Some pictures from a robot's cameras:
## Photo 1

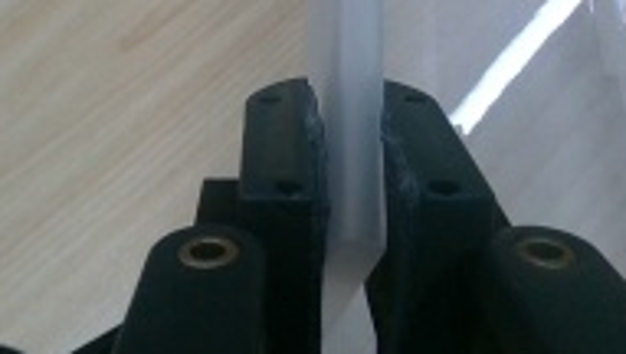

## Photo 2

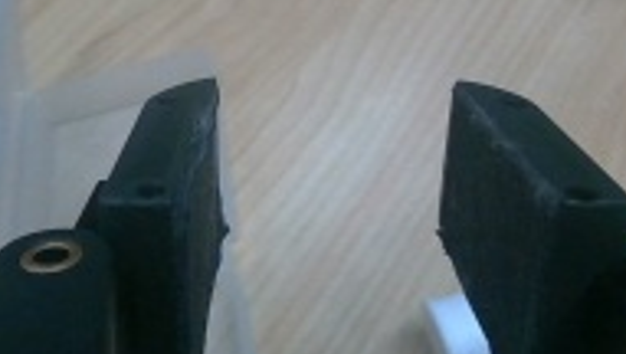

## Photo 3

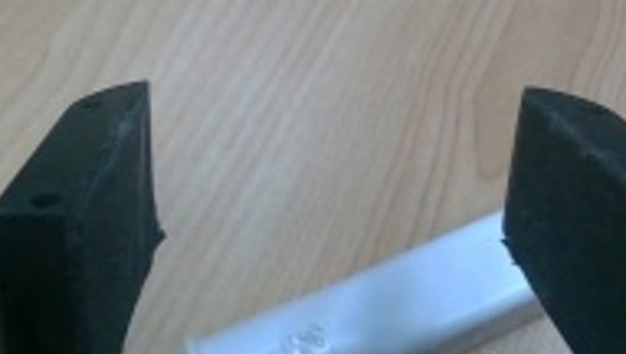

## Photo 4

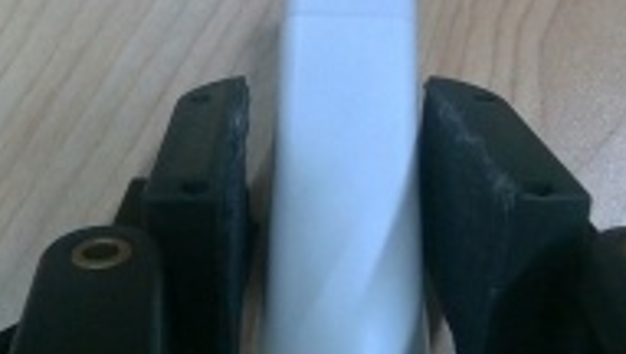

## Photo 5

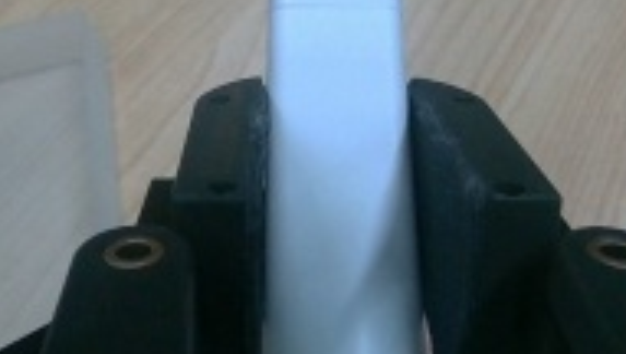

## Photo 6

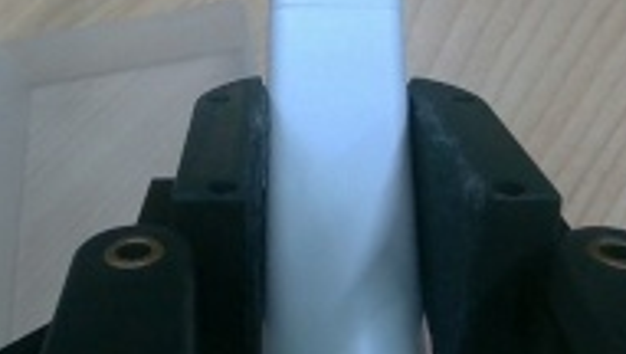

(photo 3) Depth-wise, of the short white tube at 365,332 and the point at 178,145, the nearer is the short white tube at 365,332.
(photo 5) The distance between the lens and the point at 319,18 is 11 centimetres.
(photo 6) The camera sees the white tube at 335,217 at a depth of 9 centimetres.
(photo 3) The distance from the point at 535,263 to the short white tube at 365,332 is 5 centimetres.
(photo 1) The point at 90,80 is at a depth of 21 centimetres.
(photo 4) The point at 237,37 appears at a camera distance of 12 centimetres.
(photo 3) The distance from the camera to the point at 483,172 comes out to 18 centimetres.
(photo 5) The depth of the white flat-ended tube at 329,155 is 10 centimetres.
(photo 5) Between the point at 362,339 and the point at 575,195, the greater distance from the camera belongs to the point at 575,195.
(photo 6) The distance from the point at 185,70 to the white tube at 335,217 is 12 centimetres.
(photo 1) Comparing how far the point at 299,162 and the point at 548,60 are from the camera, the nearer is the point at 299,162.
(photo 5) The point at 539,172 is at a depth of 8 centimetres.
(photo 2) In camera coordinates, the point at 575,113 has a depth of 24 centimetres.
